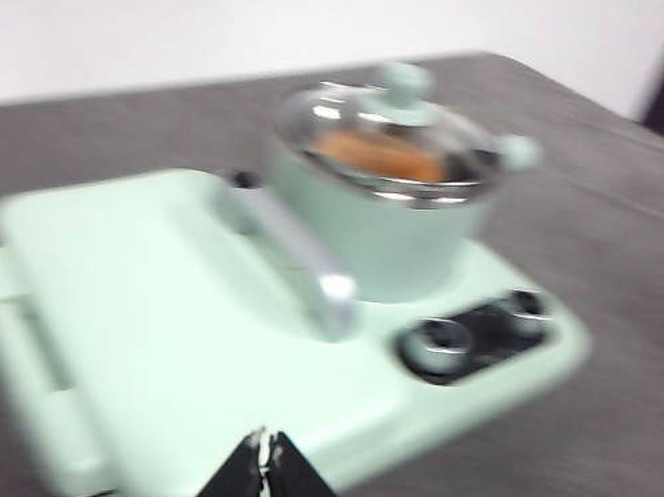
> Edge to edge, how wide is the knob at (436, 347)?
1.6 inches.
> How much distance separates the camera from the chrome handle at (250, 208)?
14.8 inches.
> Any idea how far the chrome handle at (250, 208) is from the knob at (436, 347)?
5.6 inches.
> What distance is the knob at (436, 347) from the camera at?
14.8 inches.
